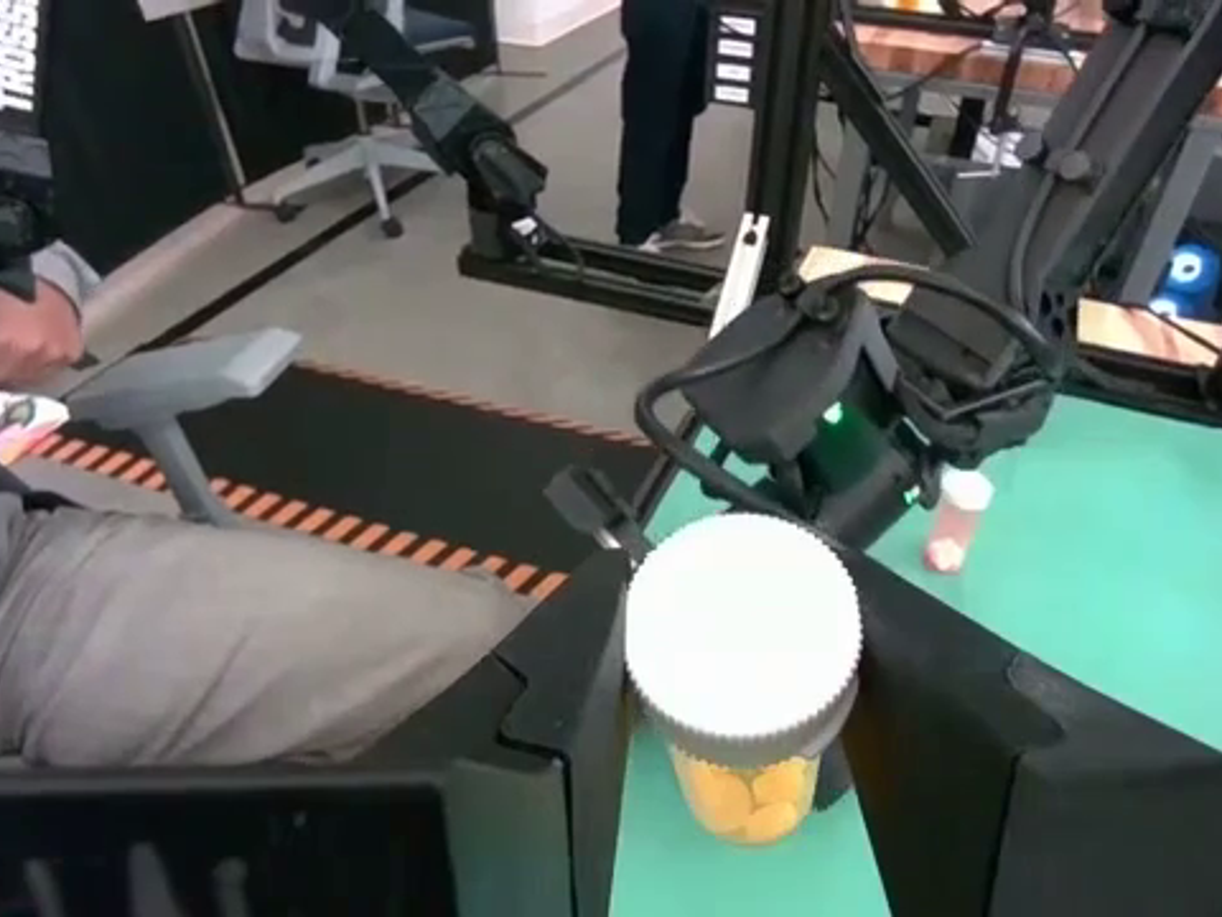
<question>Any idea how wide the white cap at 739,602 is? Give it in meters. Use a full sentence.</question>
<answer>For the white cap at 739,602, the width is 0.023 meters.</answer>
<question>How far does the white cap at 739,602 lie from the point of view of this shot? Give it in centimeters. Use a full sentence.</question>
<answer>Relative to the camera, the white cap at 739,602 sits at a depth of 8.5 centimeters.</answer>
